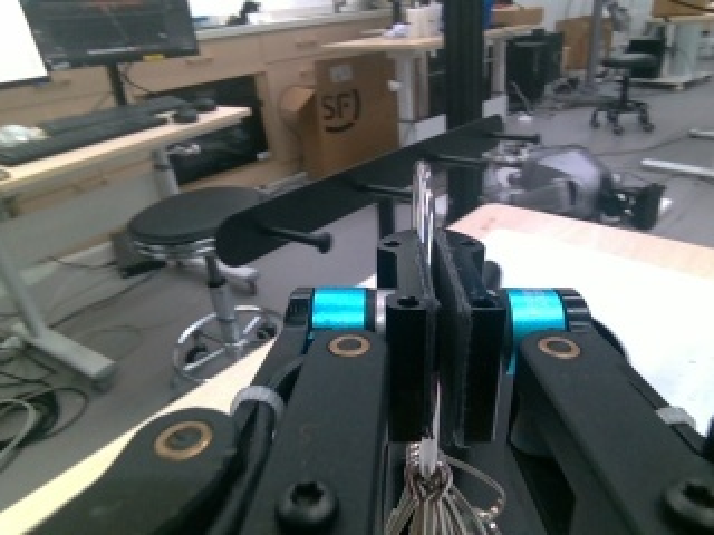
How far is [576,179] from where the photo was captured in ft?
5.88

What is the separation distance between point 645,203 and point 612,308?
154.0 cm

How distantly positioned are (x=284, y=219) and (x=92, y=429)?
129.5 centimetres

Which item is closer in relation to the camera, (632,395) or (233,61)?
(632,395)

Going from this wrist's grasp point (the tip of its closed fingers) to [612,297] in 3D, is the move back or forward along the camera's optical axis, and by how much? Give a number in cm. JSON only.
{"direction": "forward", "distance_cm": 34.6}

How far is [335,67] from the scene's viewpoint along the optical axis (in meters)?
2.39

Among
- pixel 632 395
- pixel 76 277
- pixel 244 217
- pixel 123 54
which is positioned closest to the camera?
pixel 632 395

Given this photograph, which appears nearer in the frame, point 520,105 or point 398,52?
point 398,52

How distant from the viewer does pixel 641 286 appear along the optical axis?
467mm

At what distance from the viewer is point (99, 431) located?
1263mm

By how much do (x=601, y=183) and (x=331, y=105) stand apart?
1.34 m

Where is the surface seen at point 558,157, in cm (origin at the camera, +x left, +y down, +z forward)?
(-80.5, -44.1, 188.4)

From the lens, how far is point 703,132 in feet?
9.23

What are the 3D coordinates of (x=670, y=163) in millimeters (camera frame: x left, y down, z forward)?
(-1615, -535, 2393)

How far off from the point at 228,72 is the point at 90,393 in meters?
1.71

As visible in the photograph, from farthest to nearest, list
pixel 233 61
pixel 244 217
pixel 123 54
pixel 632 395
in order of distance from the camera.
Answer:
pixel 233 61 > pixel 123 54 > pixel 244 217 > pixel 632 395

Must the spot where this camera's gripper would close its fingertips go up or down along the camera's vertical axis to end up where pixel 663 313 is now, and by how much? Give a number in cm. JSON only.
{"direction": "down", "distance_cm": 3.5}

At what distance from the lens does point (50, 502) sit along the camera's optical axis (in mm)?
345

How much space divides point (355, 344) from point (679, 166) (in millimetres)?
2846

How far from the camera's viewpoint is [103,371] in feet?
4.53

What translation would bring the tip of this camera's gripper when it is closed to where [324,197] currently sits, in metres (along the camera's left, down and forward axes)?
(0.032, -0.043, 0.136)

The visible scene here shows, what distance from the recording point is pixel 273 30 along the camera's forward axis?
255.5 cm

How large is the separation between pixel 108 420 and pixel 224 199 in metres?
0.67

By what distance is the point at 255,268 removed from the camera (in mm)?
1970

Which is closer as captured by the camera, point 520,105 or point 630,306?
point 630,306

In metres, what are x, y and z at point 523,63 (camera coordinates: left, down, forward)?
(-1.307, -1.605, 3.723)

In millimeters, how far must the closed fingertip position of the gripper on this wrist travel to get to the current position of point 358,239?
2018
